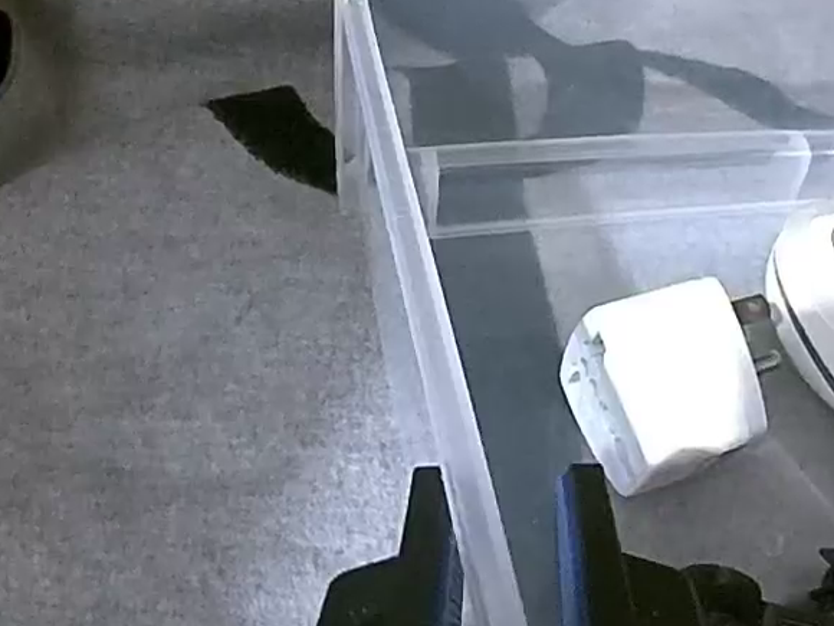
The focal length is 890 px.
Q: Before the grasp: does the white charger block at (659, 383) fit within a 20 millimetres grip aperture? Answer in JSON.
A: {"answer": false}
Q: If I'm looking through this camera, how far away is the white charger block at (659, 383) in millimeters? Answer in JSON.
A: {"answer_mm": 170}
